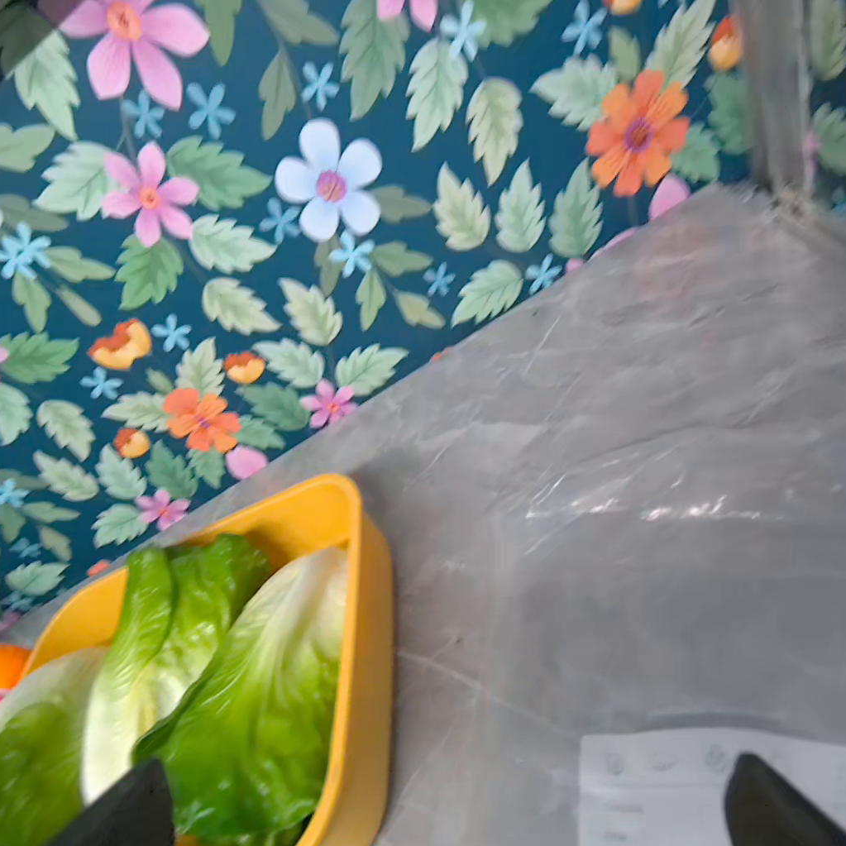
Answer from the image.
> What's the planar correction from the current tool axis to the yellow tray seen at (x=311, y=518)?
96 mm to the left / 133 mm down
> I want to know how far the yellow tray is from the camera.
about 424 mm
